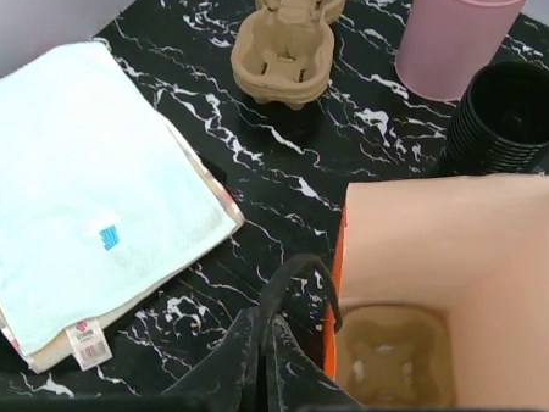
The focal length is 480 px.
Question: Could you estimate how far the cardboard cup carrier is from the fingertips of the gripper?
Answer: 28.6 cm

Question: Could you estimate how far the ribbed black cup is from the fingertips of the gripper?
Answer: 40.9 cm

